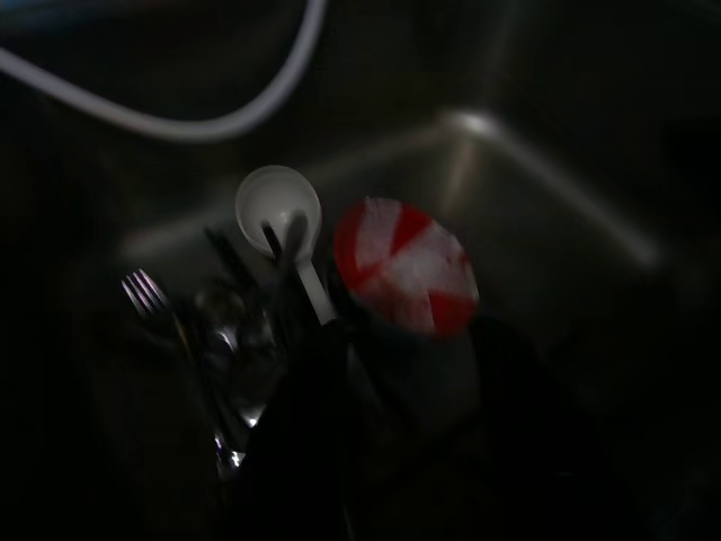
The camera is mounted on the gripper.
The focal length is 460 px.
Check if the spot at pixel (462, 56) is closer to camera than the spot at pixel (148, 204). Return a boolean.
Answer:
false
If you measured straight from the spot at pixel (177, 301) to the white spoon near (278, 202) with a ruler, what would you get in centimetres?
Answer:
roughly 10.1 centimeters
What's the as-the-crow-flies distance from the spot at pixel (376, 282) to the spot at pixel (210, 445) in centimetres?
Answer:
roughly 14.5 centimeters
